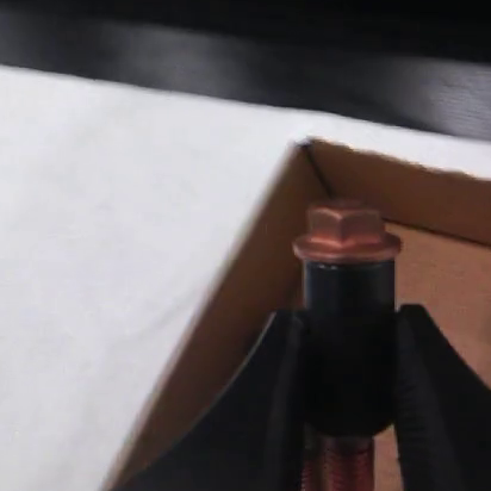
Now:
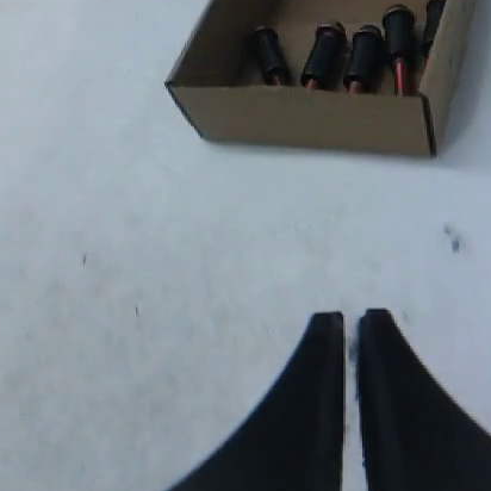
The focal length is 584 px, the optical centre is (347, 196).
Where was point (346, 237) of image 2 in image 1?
out of view
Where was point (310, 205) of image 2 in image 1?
out of view
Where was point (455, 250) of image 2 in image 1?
out of view
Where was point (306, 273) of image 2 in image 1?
out of view
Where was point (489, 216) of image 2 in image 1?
out of view
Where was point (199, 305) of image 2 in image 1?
out of view
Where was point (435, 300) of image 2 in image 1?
out of view
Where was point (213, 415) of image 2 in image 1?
out of view
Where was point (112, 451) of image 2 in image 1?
out of view
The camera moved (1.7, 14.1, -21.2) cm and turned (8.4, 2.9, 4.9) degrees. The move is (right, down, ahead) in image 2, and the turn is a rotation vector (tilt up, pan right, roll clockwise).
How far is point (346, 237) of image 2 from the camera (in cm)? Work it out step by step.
Match in image 1: out of view, so can't triangulate
Estimated depth: about 35.8 cm
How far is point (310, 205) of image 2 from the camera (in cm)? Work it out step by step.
Match in image 1: out of view, so can't triangulate
Estimated depth: about 38.2 cm
